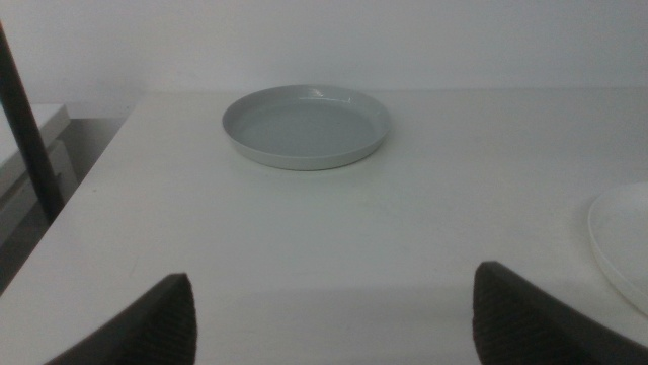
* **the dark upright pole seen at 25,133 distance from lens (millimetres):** 371
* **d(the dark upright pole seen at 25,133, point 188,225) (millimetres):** 151
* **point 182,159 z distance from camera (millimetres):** 463
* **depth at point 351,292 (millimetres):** 309
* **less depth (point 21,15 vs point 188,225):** point 188,225
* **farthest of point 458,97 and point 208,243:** point 458,97
